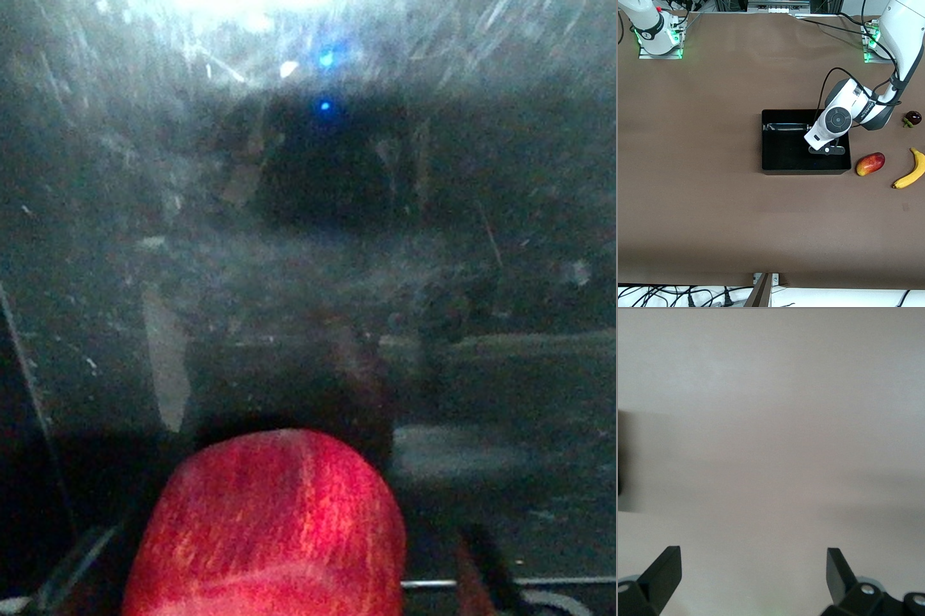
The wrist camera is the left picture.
Query: Q: Based on the wrist camera image, which vertical direction must the end effector shift to point directly at the red streaked apple near 262,541?
Result: up
